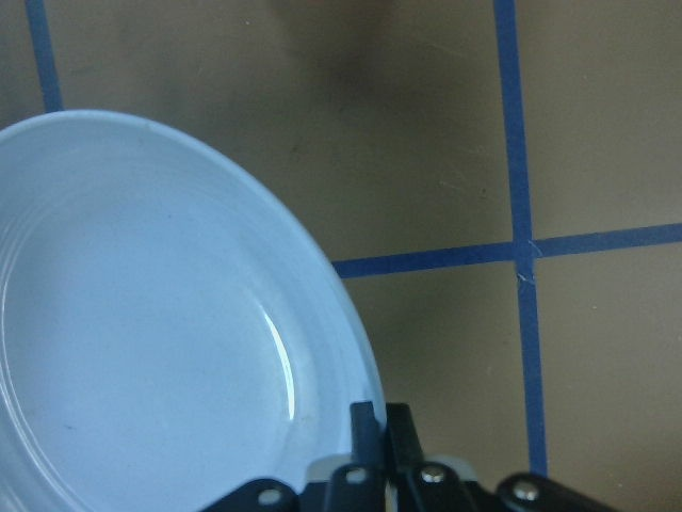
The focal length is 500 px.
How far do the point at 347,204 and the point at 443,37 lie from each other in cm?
9.5

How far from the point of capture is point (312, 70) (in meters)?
0.252

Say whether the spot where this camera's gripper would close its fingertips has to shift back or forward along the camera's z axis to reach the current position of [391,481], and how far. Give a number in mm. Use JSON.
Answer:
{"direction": "back", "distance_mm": 30}

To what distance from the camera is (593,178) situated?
0.831 feet

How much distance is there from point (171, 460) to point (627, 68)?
27.7 centimetres

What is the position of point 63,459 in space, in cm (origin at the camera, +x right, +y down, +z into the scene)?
(-11.4, 8.3, 20.1)

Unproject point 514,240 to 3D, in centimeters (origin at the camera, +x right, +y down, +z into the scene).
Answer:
(9.0, -0.8, 26.0)

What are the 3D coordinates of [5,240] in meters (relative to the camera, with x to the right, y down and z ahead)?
(-0.126, -0.006, 0.185)

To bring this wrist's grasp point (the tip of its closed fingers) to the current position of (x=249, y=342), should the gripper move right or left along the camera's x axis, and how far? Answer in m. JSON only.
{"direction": "left", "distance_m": 0.047}

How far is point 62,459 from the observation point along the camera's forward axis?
0.201 m

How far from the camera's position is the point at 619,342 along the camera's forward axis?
26.5cm

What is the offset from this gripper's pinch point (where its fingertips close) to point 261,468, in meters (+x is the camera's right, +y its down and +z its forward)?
(-0.044, 0.026, 0.034)

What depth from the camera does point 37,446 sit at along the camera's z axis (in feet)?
0.660

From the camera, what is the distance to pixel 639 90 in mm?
246

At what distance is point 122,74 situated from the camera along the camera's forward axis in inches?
10.09

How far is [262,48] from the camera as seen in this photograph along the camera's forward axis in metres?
0.251

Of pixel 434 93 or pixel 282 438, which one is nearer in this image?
pixel 282 438

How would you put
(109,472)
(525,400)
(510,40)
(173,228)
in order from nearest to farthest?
(173,228)
(109,472)
(510,40)
(525,400)

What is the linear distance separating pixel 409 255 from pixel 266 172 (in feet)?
0.286

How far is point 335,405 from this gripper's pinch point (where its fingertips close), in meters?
0.025

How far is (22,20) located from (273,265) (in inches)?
8.03

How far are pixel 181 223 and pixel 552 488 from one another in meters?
0.140

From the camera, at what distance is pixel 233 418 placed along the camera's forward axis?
0.194m

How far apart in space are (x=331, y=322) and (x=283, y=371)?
0.108ft

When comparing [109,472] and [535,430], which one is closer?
[109,472]

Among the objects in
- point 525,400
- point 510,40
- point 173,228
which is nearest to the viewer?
point 173,228
